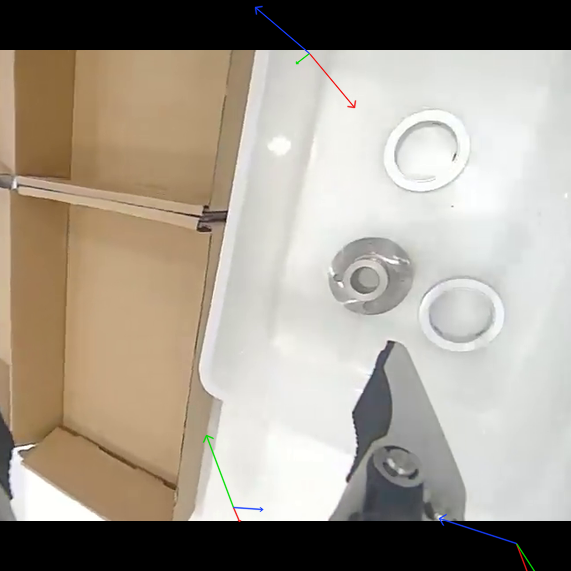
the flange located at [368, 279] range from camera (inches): 12.6
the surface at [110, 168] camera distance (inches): 15.7
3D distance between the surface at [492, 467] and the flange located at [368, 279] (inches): 6.4
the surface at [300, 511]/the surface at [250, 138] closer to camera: surface at [250, 138]
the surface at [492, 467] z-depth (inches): 13.1
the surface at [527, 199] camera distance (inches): 12.0
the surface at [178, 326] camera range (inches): 15.5
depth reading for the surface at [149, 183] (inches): 15.2
